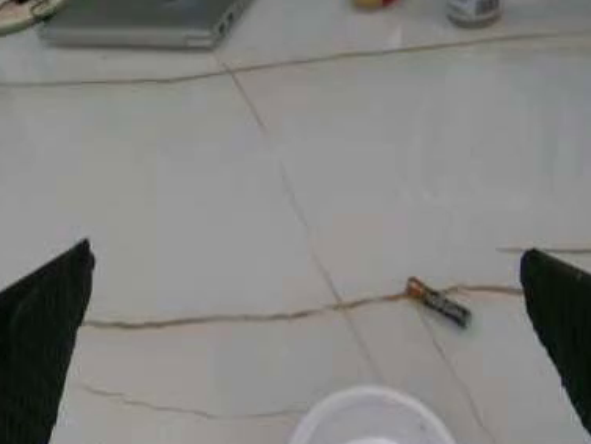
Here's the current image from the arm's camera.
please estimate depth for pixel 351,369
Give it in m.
0.333
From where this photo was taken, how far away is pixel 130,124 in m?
0.566
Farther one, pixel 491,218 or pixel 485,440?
pixel 491,218
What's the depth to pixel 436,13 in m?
0.586
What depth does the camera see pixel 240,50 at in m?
0.618
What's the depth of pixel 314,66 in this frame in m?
0.567
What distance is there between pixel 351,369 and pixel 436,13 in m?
0.372
